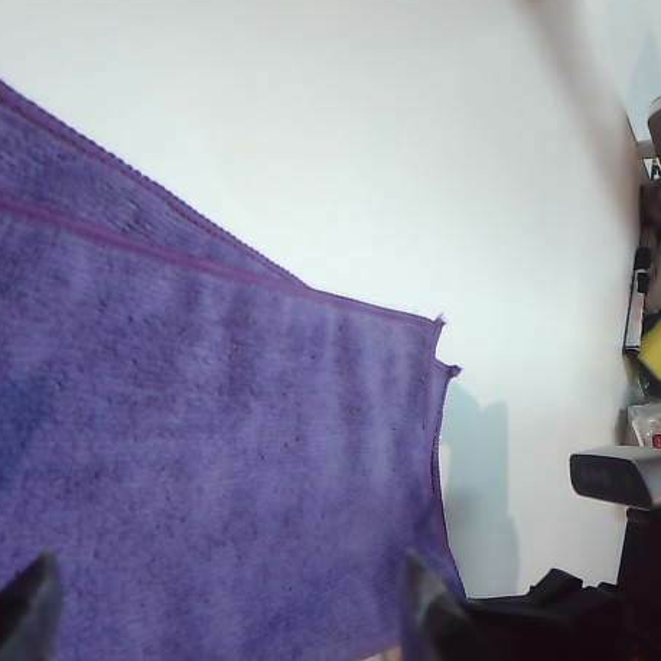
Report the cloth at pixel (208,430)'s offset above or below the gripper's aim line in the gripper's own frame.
down: 0.059 m
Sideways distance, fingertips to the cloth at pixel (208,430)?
left: 0.019 m
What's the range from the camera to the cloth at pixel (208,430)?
0.216 m
